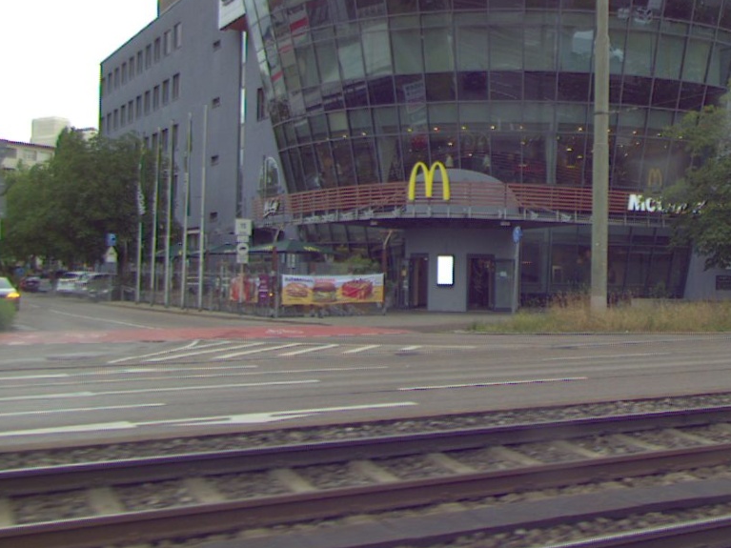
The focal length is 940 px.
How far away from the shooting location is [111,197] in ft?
181

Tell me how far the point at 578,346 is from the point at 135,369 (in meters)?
8.19

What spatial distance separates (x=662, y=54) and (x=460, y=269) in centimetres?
1272

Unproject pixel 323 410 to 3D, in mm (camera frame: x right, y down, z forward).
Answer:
(-347, 1139, 8356)

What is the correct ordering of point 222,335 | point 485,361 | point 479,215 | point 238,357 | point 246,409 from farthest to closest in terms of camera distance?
point 479,215 > point 222,335 > point 238,357 > point 485,361 > point 246,409

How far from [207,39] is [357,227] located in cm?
2292

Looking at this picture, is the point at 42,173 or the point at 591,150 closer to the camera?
the point at 591,150

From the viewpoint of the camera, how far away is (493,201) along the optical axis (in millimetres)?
38621

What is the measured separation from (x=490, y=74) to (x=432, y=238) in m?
7.09

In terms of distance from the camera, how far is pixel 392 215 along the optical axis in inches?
1564

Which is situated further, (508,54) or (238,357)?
(508,54)

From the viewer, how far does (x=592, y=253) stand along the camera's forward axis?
88.3 feet

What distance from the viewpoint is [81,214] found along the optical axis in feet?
178

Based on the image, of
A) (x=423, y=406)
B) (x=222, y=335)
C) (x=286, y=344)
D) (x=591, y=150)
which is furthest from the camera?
(x=591, y=150)

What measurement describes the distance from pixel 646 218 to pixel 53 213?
32.4 meters

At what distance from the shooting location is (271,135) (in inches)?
2043

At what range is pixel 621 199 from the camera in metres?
37.3

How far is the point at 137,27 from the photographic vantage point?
77221 millimetres

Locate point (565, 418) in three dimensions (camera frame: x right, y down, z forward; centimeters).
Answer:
(178, 123, 818)

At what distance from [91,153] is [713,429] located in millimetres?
53098

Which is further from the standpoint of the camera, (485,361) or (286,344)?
(286,344)

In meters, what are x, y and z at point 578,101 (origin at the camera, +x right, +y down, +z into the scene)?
(9.04, -7.05, 38.96)

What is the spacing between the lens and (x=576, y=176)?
130 ft
